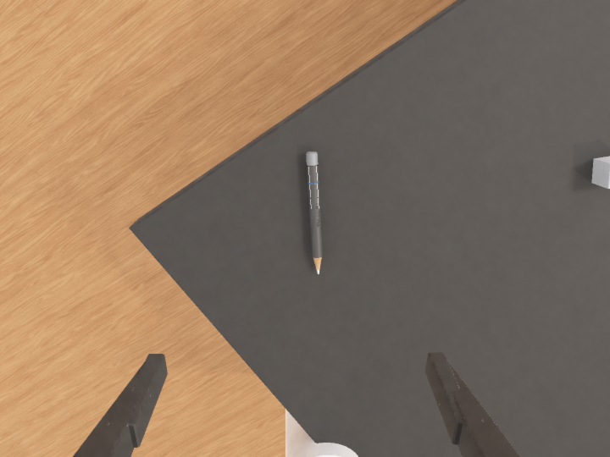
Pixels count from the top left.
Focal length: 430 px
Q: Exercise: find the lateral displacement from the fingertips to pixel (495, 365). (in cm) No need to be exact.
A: 21 cm right.
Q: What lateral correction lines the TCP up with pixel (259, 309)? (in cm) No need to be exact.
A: Roughly 4 cm left for pixel (259, 309).
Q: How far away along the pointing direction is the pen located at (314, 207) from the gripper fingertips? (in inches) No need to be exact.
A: Around 9 in forward.
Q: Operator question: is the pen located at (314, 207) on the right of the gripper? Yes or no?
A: Yes
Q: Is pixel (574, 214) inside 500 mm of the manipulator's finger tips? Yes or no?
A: Yes
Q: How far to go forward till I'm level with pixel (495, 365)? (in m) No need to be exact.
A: I'd say 0.24 m.
